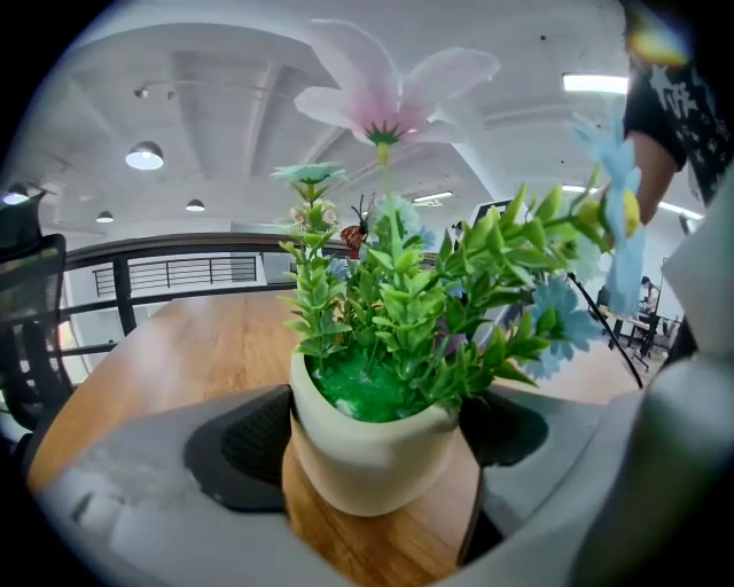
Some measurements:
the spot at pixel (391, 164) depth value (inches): 134.0
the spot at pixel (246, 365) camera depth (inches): 7.5
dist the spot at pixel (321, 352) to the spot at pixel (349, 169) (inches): 205.7
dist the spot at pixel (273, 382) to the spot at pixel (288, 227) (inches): 16.3
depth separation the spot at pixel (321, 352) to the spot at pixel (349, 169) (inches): 152.8
